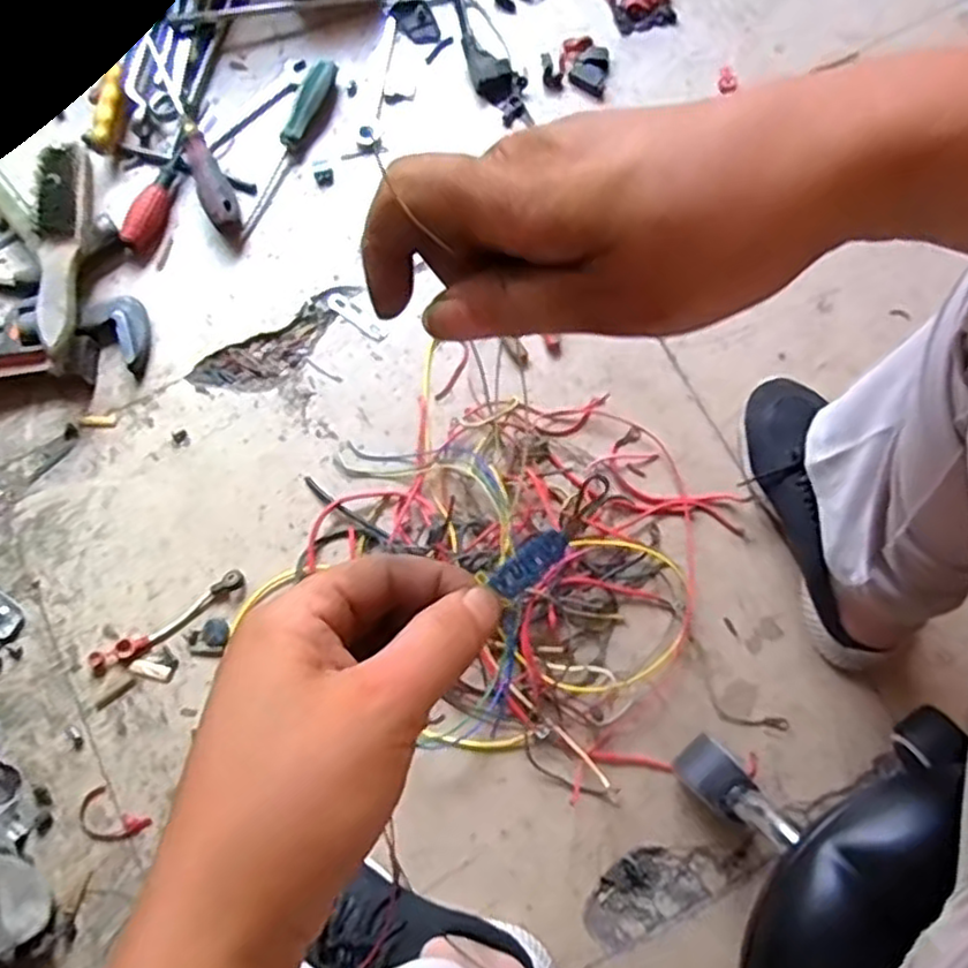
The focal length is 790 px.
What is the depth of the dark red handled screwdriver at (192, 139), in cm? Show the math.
Edges: (145, 44), (240, 235)
Real span across the view: about 20.4 cm
Span in pixels = sqrt((240 - 145)^2 + (235 - 44)^2) = 213 px
Distance from the camera = focal length * real span / span in pixels = 790 * 20.4 / 213 = 75.7 cm
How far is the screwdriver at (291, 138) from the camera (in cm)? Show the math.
Edges: (319, 61), (245, 240)
Real span across the view: about 18.6 cm
Span in pixels = sqrt((319 - 245)^2 + (240 - 61)^2) = 194 px
Distance from the camera = focal length * real span / span in pixels = 790 * 18.6 / 194 = 75.7 cm
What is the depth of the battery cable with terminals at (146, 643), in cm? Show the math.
Edges: (90, 671), (245, 579)
Real span across the view: about 15.4 cm
Span in pixels = sqrt((245 - 90)^2 + (671 - 579)^2) = 180 px
Distance from the camera = focal length * real span / span in pixels = 790 * 15.4 / 180 = 67.6 cm
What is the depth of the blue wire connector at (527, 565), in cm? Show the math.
Edges: (497, 594), (562, 530)
Real span across the view: about 3.0 cm
Span in pixels = sqrt((562 - 497)^2 + (594 - 530)^2) = 91 px
Distance from the camera = focal length * real span / span in pixels = 790 * 3.0 / 91 = 26.0 cm
